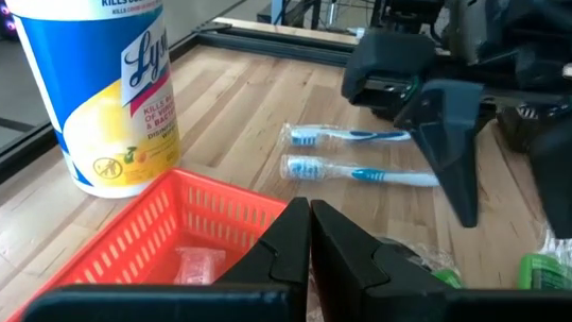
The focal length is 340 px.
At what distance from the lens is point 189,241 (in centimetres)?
27.9

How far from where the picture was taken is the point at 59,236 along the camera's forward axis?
0.28 metres

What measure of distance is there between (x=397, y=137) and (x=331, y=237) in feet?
1.22

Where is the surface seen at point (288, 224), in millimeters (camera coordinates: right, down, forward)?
(0, 16, 84)

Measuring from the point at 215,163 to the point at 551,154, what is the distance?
11.20 inches

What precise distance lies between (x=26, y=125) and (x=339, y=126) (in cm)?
220.4

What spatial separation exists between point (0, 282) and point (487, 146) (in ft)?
1.67

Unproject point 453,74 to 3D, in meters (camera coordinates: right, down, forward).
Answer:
(0.095, -0.049, 0.197)

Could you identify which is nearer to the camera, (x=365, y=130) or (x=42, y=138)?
(x=42, y=138)

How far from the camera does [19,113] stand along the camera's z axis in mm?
2056

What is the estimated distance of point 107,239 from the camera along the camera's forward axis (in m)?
0.22

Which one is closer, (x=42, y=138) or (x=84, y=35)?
(x=84, y=35)

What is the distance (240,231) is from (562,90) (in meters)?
0.23

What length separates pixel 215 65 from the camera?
0.58 m

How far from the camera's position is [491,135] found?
1.490 feet

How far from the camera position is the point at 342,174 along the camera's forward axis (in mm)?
367

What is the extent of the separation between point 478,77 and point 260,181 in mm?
215

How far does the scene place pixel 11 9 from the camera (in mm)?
221

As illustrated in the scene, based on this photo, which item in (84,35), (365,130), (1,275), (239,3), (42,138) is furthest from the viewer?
(239,3)

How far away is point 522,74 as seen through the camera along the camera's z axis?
197 millimetres

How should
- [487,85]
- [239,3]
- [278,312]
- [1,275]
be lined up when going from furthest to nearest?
[239,3], [1,275], [487,85], [278,312]

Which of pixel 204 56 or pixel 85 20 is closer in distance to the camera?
pixel 85 20

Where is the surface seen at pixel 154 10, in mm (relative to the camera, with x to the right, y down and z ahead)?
(-98, -112, 250)
